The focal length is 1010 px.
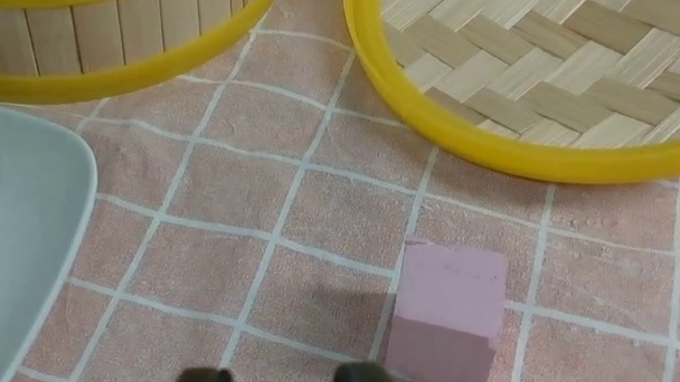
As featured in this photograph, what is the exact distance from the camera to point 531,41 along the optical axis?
452 mm

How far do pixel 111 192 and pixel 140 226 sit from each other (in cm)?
2.2

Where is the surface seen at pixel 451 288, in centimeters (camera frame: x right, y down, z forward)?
(3.6, 3.2, 33.6)

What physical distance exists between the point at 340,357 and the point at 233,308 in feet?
0.141

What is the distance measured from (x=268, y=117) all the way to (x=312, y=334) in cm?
10.9

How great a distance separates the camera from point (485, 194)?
0.409 m

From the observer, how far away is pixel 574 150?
399 mm

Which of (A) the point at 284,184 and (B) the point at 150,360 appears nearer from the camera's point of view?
(B) the point at 150,360

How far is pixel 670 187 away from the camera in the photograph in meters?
0.417

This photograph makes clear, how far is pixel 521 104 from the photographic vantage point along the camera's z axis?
42.9 centimetres

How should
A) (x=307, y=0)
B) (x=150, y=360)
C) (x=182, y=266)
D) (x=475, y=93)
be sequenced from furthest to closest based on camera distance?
1. (x=307, y=0)
2. (x=475, y=93)
3. (x=182, y=266)
4. (x=150, y=360)

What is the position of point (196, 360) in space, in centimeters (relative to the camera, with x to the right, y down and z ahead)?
(-5.0, 6.0, 35.3)

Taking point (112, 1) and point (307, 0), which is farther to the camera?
point (307, 0)

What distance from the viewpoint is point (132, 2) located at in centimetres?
40.6

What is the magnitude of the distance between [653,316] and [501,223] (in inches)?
2.49

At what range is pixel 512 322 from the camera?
370 millimetres

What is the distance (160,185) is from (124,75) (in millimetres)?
59

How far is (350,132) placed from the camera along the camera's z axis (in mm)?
428

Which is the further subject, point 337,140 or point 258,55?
point 258,55

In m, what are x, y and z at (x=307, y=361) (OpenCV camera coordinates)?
(-0.012, 0.060, 0.355)

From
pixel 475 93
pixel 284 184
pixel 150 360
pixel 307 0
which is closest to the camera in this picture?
pixel 150 360

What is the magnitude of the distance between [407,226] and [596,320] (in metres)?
0.076

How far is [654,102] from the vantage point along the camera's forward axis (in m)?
0.415
